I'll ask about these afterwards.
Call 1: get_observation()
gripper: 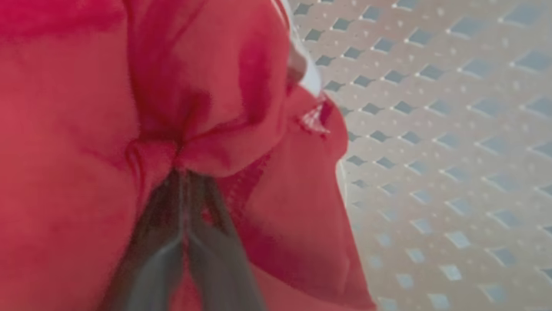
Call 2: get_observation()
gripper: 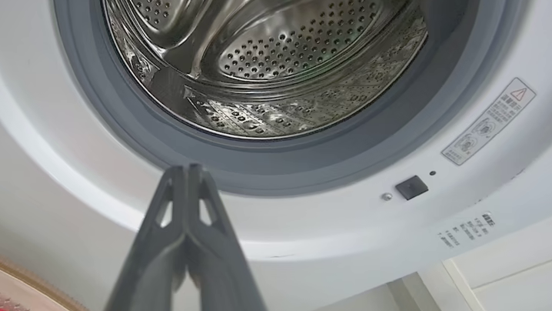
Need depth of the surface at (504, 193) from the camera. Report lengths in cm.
37.7 cm.

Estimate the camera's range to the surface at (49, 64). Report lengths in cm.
Maybe 29.8 cm.

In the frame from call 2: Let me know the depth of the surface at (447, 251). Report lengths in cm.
Roughly 42.5 cm.

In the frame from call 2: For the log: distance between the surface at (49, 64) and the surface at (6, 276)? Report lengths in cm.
Estimated: 22.8 cm.

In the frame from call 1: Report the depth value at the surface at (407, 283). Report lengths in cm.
It's about 17.3 cm away.

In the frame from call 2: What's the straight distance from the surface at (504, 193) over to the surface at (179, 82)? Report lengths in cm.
Roughly 52.8 cm.

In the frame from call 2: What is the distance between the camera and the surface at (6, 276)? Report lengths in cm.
That's 34.4 cm.

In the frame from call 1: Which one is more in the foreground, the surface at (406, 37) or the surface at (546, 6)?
It's the surface at (546, 6).

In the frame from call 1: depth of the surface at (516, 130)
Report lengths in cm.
About 13.9 cm.

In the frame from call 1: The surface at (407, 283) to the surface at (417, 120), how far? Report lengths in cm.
approx 6.8 cm

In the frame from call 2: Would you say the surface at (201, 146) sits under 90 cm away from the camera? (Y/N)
Y.

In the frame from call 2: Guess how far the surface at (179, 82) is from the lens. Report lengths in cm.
It's about 70.0 cm away.

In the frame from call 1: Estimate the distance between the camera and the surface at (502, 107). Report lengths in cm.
14.0 cm from the camera.

